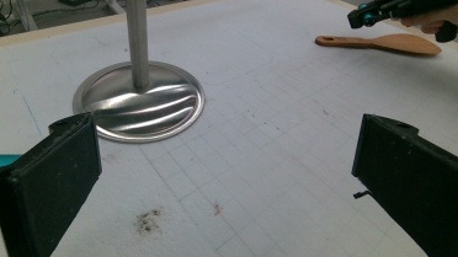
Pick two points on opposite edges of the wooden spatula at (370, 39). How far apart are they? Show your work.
Actual span ≈ 21.6 cm
Edges: (322, 35), (438, 47)
Span in the image = √((438 − 322)² + (47 − 35)²) = 117 px
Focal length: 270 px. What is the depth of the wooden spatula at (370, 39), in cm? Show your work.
Distance = focal length × actual span ÷ span in the image = 270 × 21.6 ÷ 117 = 49.8 cm
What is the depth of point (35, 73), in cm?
33.6
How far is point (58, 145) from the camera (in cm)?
6.7
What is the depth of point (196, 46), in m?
0.420
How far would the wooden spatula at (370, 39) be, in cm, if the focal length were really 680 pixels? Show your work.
Distance = focal length × actual span ÷ span in the image = 680 × 21.6 ÷ 117 = 125.5 cm
